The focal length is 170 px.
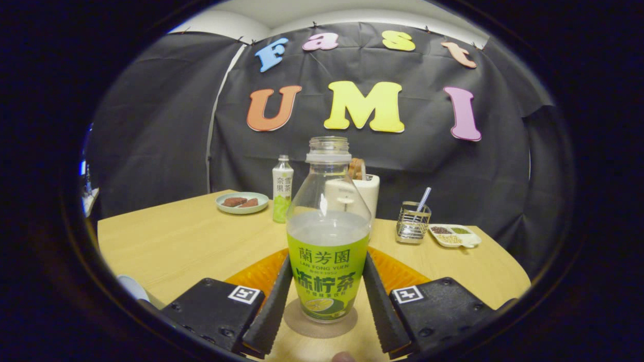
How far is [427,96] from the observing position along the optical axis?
518mm

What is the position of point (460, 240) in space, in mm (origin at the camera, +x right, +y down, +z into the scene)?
(379, 188, 305)

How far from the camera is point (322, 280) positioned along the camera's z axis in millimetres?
94

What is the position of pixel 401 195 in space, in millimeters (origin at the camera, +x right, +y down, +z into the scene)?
(311, 63, 602)

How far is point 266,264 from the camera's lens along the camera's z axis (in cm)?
10.2

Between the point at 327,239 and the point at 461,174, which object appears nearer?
the point at 327,239

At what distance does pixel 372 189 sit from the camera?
12.94 inches

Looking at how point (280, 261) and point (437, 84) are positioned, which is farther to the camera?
point (437, 84)

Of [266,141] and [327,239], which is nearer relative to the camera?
[327,239]

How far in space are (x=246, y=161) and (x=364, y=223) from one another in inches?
32.83

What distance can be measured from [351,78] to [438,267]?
860 mm

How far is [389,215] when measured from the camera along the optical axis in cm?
62.3

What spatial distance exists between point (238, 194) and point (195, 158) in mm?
554

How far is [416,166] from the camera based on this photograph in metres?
0.569

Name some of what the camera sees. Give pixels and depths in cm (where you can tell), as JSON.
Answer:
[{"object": "round coaster", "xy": [297, 320]}, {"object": "orange mat", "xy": [252, 276], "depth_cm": 8.4}, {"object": "white cup", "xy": [368, 193]}, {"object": "wooden table", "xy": [176, 243]}, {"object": "small green-label bottle", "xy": [283, 188], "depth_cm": 44.0}, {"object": "wire basket", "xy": [413, 223]}]

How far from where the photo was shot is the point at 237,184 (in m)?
0.844

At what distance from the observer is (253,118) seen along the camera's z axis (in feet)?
2.578

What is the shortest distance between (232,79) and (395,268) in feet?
4.471
